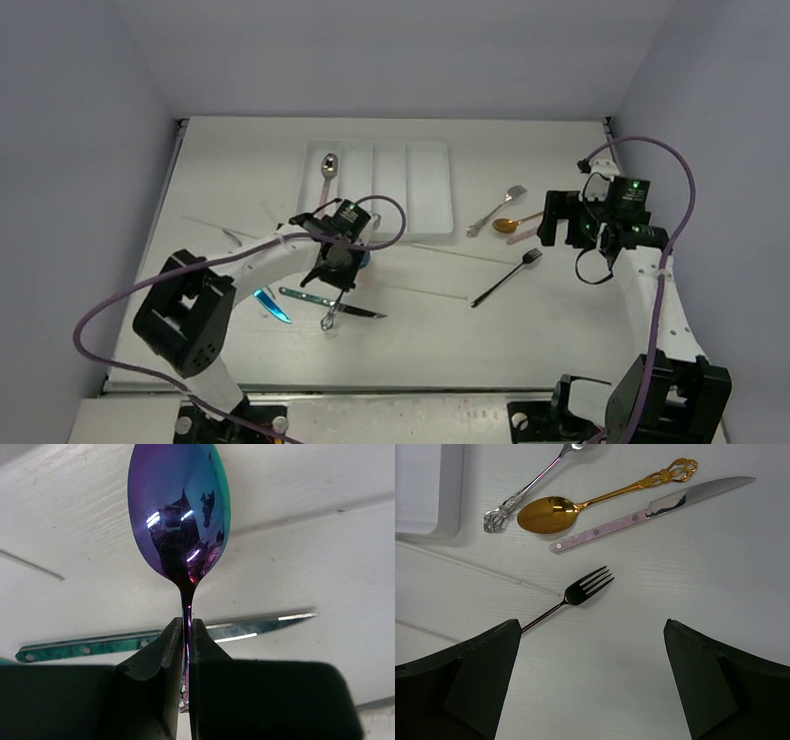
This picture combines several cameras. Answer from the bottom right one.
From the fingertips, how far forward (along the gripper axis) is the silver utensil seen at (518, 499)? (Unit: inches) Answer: Approximately 7.5 inches
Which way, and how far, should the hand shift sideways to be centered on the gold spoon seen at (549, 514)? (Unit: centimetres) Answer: Left: 4.6 centimetres
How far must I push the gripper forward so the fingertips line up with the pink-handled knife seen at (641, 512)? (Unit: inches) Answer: Approximately 6.4 inches
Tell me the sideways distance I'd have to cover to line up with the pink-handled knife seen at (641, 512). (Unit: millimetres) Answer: Right: 57 millimetres
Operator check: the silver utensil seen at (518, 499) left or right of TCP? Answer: Left
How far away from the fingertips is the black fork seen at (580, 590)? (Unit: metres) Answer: Approximately 0.124 metres
